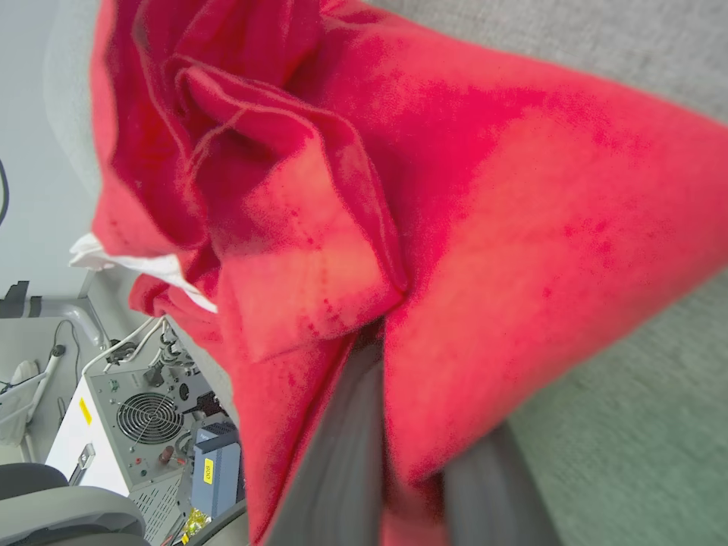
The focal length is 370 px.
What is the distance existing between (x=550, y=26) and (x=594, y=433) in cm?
10.8

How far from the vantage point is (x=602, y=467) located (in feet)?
0.282

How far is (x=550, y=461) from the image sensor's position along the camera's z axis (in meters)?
0.094

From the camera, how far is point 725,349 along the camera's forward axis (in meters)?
0.071

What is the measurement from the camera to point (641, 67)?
8.0 cm

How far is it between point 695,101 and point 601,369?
6.6 centimetres

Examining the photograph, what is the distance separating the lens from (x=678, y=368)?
0.076 meters

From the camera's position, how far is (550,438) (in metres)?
0.094

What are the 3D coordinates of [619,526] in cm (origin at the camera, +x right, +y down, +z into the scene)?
(6.3, 6.3, 8.4)

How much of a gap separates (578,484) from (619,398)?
26 mm

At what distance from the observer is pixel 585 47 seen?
8.8 cm

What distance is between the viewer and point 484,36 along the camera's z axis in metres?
0.104

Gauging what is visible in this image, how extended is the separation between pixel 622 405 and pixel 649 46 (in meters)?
0.087

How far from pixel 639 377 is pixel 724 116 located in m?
0.062

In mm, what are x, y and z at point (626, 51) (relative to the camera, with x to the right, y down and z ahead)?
(64, -55, 82)

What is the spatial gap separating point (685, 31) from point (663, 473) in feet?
0.341

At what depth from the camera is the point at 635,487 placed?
82 millimetres

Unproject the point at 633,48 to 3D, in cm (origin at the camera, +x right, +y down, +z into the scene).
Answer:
(6.6, -5.5, 8.1)
